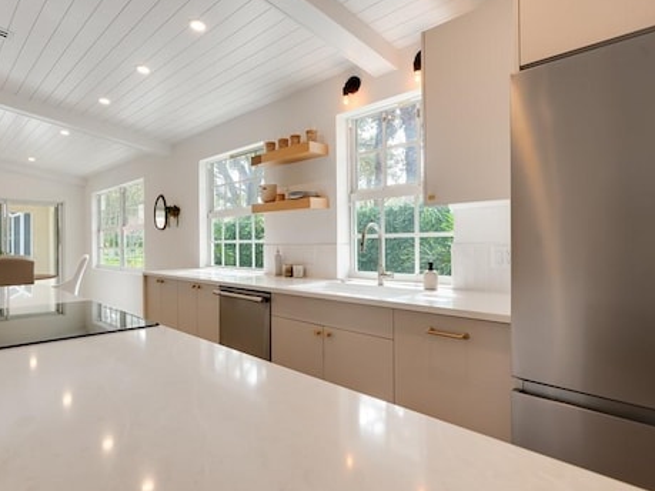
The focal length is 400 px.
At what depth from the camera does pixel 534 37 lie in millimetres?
1477

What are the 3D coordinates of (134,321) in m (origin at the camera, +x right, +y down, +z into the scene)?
(-0.63, 0.25, 1.26)

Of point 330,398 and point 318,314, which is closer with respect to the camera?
point 330,398

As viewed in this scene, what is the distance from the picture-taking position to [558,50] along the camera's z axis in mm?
1423

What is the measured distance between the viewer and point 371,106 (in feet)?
9.30

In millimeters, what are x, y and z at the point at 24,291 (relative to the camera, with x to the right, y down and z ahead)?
(-1677, 257, 2079)

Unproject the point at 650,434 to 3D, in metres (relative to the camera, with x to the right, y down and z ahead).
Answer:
(0.91, 0.54, 1.25)

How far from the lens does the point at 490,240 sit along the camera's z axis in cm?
228

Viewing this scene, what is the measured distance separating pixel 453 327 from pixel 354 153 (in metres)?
1.74

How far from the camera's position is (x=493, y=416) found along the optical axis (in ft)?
5.38

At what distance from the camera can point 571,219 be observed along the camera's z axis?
4.45 ft

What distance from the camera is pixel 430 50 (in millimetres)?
2065

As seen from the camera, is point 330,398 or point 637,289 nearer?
point 330,398

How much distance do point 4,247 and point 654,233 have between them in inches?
327

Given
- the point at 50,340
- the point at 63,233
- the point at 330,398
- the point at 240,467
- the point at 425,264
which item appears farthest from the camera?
the point at 63,233

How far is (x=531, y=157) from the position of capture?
1439 millimetres

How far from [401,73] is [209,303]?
213cm

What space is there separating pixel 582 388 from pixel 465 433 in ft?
3.22

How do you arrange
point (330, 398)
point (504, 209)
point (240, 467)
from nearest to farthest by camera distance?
point (240, 467)
point (330, 398)
point (504, 209)

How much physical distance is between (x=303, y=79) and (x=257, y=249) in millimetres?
1677

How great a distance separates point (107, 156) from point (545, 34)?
583 cm

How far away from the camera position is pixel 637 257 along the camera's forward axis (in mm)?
1246
